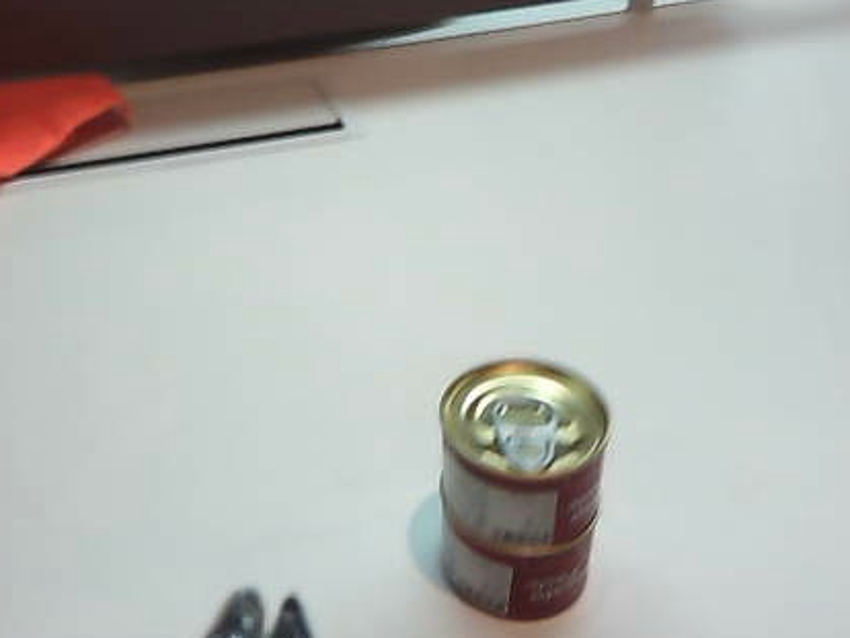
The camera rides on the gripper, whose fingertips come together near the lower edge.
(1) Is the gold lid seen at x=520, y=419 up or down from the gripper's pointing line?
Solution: It's down.
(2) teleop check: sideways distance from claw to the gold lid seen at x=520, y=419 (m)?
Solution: Best guess: 0.060 m to the right.
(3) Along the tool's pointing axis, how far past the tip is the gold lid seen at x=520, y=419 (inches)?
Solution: Approx. 6.9 in.
